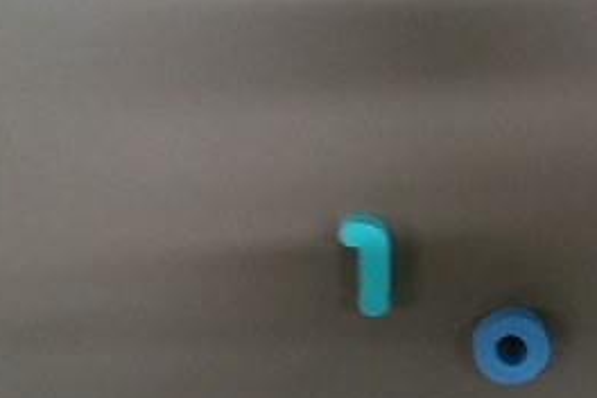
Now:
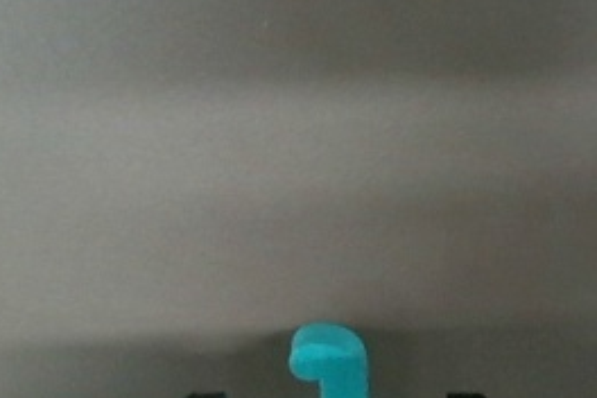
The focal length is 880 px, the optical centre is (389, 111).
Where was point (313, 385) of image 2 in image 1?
[354, 249]
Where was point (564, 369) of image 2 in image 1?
[515, 244]
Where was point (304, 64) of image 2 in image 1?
[352, 45]
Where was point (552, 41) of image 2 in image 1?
[504, 32]
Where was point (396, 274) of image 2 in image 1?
[408, 180]
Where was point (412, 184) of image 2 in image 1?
[418, 121]
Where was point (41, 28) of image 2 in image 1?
[193, 23]
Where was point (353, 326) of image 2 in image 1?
[380, 214]
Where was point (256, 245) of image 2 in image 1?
[320, 160]
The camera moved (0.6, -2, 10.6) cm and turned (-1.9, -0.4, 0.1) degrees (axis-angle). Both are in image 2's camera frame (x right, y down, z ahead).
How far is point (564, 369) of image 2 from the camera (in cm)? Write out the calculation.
Match in image 1: (515, 244)
Lens distortion: small
Corrected for the turn = (515, 244) rotated by (1.9, 0.4, -0.1) degrees = (521, 214)
Disparity in y = 214 − 369 = -155 px
Pixels from centre = 214 − 111 = 103 px
Depth = (focal length × move down − pixels from centre × move ahead) / disparity = (880 × (-2) − 103 × 10.6) / (-155) = (-1760 − 1091.8) / (-155) = -2851.8 / (-155) = 18.4 cm
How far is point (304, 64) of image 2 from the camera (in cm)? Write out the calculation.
Match in image 1: (352, 45)
Lens distortion: small
Corrected for the turn = (352, 45) rotated by (1.9, 0.4, -0.1) degrees = (358, 16)
Disparity in x = 358 − 304 = 54 px
Pixels from centre = 358 − 389 = -31 px
Depth = (focal length × move right − pixels from centre × move ahead) / disparity = (880 × 0.6 − (-31) × 10.6) / 54 = (528 − (-328.6)) / 54 = 856.6 / 54 = 15.9 cm
